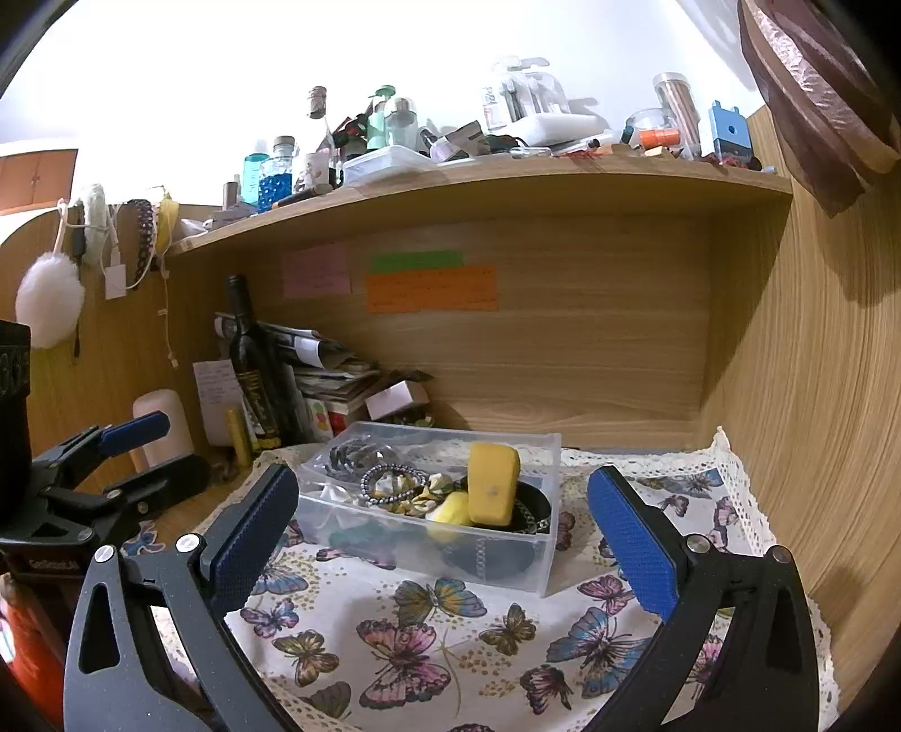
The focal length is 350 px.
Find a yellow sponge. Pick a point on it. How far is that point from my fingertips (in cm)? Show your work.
Where the fingertips would meet: pixel (444, 469), depth ≈ 12.9 cm
Yellow sponge: pixel (493, 490), depth ≈ 26.1 cm
Ahead = object depth − fingertip depth = 26.1 − 12.9 = 13.2 cm
Right of the fingertips ≈ 4.0 cm
Down from the fingertips ≈ 5.6 cm
Distance = √(ahead² + right² + down²) = √(13.2² + 4.0² + 5.6²) = 14.9 cm
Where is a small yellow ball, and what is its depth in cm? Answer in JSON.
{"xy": [451, 510], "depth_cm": 27.4}
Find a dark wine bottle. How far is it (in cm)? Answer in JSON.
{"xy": [254, 372], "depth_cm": 41.1}
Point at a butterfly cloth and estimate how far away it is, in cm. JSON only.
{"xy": [423, 637], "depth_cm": 21.1}
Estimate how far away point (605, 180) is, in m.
0.232
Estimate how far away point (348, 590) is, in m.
0.259
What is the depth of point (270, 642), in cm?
19.0
